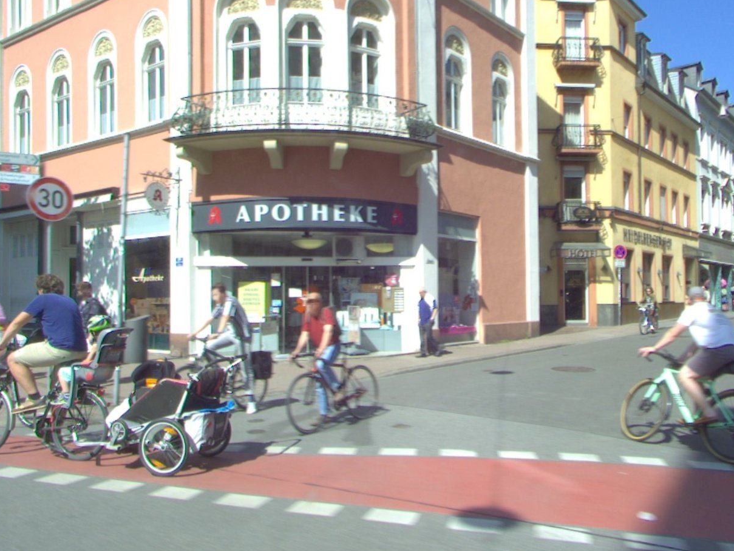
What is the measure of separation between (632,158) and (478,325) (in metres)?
14.1

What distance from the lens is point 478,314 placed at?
1751cm

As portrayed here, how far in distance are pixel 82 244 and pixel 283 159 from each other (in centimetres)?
774

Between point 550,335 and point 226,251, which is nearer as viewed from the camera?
point 226,251

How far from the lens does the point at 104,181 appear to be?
1726cm

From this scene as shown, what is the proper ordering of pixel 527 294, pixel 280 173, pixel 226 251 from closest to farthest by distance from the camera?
pixel 280 173 < pixel 226 251 < pixel 527 294

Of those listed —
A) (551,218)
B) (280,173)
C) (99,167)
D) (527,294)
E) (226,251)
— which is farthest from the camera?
(551,218)

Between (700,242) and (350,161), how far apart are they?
27265 millimetres

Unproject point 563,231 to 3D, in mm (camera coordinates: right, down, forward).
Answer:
(8201, -1745, 24410)

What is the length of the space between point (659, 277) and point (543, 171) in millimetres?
9031

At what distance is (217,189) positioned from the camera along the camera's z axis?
1470 cm

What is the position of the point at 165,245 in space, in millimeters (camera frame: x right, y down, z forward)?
(-5492, -791, 16677)

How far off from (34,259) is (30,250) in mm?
426

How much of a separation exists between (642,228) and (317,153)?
740 inches

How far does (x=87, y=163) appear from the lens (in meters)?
17.9

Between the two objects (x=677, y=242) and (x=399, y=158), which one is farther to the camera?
(x=677, y=242)

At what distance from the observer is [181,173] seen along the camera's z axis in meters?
15.1

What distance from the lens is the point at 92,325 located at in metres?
6.05

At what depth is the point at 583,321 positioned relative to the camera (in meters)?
24.6

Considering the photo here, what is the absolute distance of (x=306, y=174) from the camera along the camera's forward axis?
1426 cm

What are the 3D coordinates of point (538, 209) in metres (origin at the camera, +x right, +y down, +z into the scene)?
(5.83, -2.16, 19.94)

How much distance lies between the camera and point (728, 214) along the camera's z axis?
38795 mm

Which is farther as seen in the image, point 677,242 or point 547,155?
point 677,242
